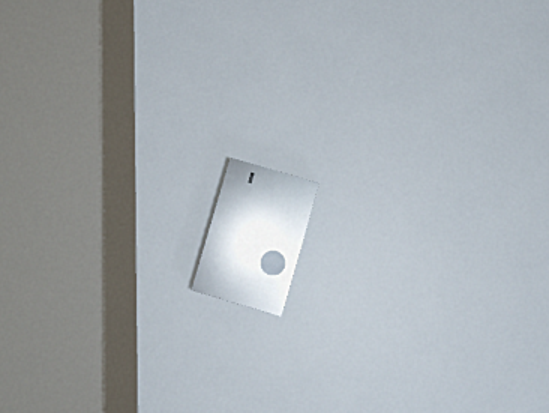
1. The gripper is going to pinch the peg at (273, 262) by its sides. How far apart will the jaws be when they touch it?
Roughly 4.0 centimeters
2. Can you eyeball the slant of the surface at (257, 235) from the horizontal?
Roughly 0°
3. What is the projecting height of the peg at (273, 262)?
Roughly 2.6 centimeters
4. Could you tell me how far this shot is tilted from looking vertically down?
Roughly 4°
